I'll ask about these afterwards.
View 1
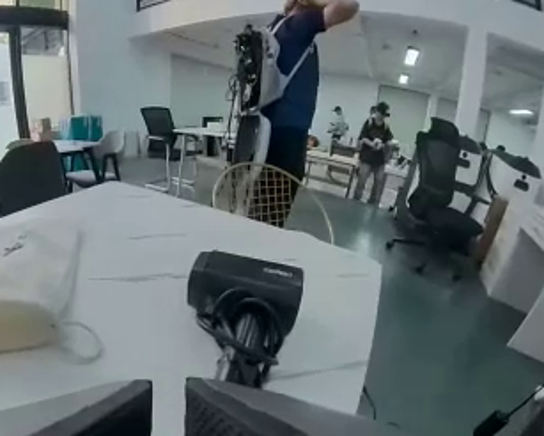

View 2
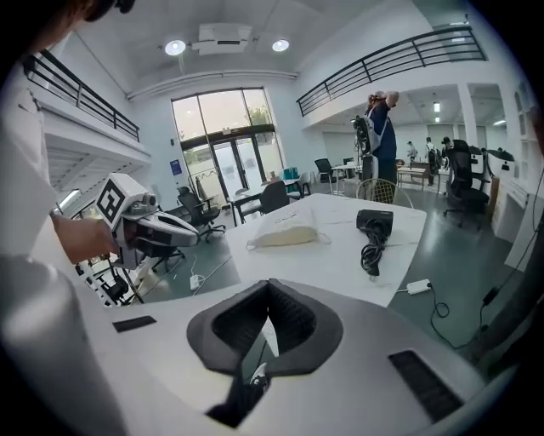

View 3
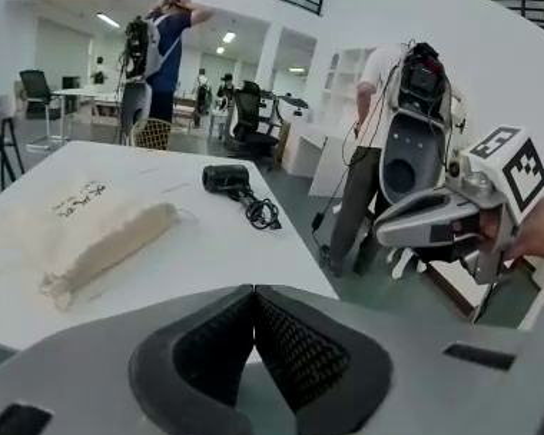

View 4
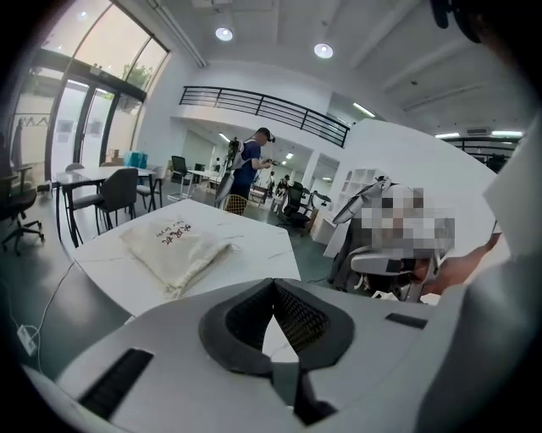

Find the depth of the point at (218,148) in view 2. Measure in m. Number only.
4.08
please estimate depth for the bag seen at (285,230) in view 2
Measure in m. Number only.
0.45
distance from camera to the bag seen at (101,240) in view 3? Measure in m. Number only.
0.27
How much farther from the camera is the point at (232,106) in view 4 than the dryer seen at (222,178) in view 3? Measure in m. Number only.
2.96
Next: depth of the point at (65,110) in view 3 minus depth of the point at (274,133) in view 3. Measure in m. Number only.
-1.69
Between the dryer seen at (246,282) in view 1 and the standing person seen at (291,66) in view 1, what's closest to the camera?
dryer
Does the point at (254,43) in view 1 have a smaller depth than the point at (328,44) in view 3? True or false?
True
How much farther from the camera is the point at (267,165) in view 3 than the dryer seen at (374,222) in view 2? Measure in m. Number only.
2.88
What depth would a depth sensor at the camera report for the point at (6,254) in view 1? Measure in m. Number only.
0.23
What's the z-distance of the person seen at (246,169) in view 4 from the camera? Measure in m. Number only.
1.67
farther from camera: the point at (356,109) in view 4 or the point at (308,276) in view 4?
point at (356,109) in view 4
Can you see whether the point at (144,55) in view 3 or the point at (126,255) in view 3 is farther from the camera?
point at (144,55) in view 3
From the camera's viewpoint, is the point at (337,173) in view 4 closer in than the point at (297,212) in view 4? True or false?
False
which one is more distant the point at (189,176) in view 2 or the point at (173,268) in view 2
point at (189,176) in view 2
